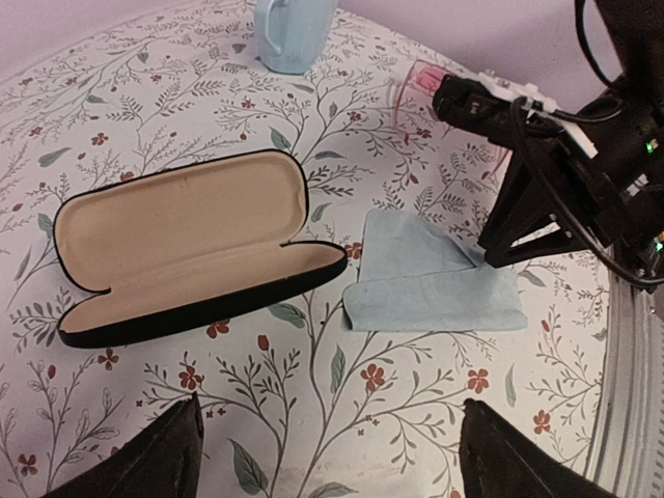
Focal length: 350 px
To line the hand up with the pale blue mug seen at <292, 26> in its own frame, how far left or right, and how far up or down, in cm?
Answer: 3.8 cm to the left, 15.0 cm up
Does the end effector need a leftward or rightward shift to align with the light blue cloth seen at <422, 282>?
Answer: right
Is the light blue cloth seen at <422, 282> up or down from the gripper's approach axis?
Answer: down
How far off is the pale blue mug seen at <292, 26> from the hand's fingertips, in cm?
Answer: 33.8 cm
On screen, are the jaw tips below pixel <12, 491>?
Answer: no
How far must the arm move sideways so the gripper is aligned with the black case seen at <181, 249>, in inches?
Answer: 3.5 in to the left
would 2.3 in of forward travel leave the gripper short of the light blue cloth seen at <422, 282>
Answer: yes
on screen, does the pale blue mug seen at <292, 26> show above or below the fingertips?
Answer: above
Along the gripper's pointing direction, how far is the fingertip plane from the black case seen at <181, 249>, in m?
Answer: 0.117 m
